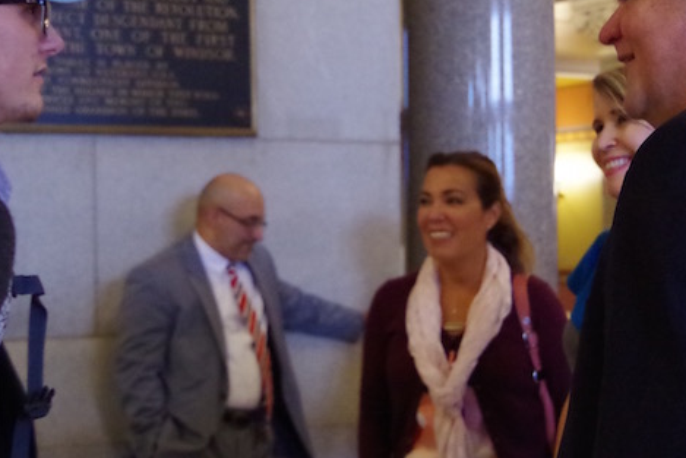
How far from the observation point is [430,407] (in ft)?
11.5

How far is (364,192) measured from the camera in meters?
4.51

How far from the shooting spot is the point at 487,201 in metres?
3.69

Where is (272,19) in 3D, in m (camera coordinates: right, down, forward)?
(-0.24, -0.73, 4.37)

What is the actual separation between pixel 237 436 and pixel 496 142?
153cm

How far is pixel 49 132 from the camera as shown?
4.04 metres

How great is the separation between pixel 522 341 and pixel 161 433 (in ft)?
4.15

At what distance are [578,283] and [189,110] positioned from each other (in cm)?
162

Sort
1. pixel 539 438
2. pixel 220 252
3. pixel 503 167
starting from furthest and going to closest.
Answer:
pixel 503 167 → pixel 220 252 → pixel 539 438

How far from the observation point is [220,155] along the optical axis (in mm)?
4288

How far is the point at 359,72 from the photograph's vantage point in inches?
177

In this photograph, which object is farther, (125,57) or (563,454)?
(125,57)

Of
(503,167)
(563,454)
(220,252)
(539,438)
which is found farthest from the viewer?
(503,167)

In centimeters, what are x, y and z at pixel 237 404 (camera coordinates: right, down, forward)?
(-35, 59, 420)

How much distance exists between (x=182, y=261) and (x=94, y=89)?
0.62m

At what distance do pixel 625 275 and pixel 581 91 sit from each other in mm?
21646

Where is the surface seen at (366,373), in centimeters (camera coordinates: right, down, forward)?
(7, 43, 369)

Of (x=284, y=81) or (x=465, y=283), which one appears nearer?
(x=465, y=283)

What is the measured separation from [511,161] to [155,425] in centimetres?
173

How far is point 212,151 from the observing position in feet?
14.0

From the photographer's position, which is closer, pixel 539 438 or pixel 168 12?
pixel 539 438

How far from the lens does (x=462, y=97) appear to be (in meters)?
4.82

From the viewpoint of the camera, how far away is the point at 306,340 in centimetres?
446
